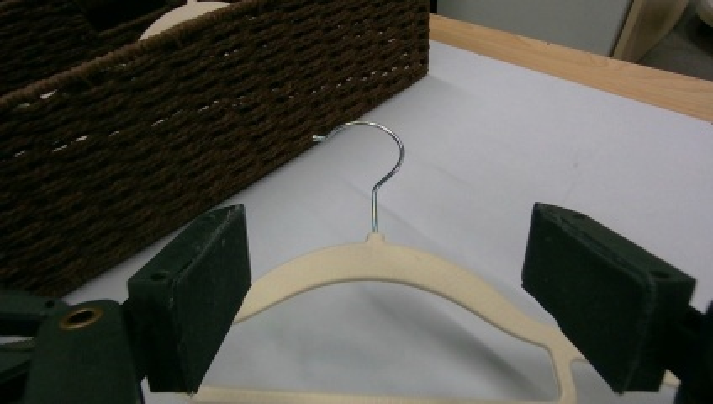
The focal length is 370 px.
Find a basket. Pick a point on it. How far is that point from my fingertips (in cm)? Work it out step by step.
Where the fingertips would meet: at (384, 223), depth ~ 11.2 cm
Basket: at (142, 133), depth ~ 22.0 cm
Ahead = object depth - fingertip depth = 22.0 - 11.2 = 10.8 cm
Right of the fingertips ~ -13.8 cm
Down from the fingertips ~ -4.8 cm
Total distance = sqrt(ahead**2 + right**2 + down**2) = sqrt(10.8**2 + (-13.8)**2 + (-4.8)**2) = 18.2 cm
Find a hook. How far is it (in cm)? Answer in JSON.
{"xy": [318, 138], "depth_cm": 29.5}
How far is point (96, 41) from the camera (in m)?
0.385
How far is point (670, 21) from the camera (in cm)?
135.7
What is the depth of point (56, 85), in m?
0.182
